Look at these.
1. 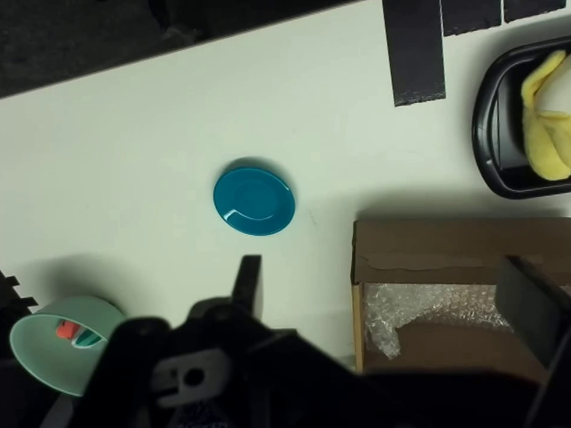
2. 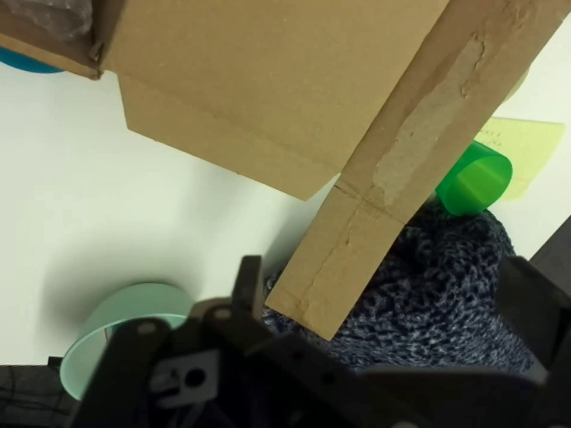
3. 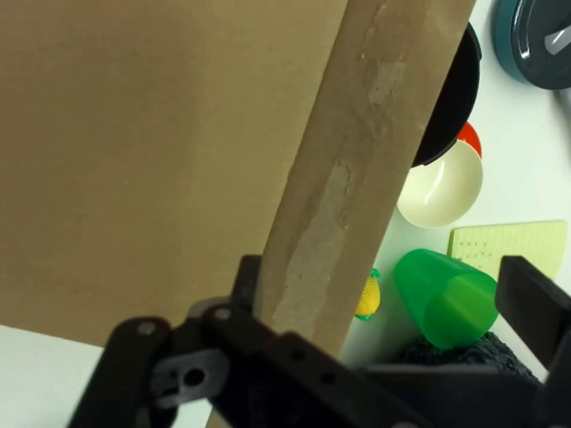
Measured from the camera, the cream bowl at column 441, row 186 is 16 inches away.
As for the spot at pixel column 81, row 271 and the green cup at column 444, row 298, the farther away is the green cup at column 444, row 298.
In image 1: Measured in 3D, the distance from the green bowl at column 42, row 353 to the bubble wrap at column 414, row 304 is 21 inches.
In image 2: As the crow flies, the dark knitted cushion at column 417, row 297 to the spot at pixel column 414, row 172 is 7 inches.
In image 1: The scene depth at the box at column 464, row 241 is 18 inches.
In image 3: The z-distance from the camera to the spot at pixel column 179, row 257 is 10 inches.
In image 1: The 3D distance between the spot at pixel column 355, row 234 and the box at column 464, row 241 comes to 4 inches.
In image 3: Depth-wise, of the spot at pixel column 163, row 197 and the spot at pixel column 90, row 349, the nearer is the spot at pixel column 163, row 197.
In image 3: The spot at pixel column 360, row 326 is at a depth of 18 inches.
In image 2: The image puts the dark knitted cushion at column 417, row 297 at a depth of 17 inches.
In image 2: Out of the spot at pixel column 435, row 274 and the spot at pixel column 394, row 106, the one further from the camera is the spot at pixel column 435, row 274.
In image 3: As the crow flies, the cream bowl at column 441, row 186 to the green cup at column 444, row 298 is 4 inches.
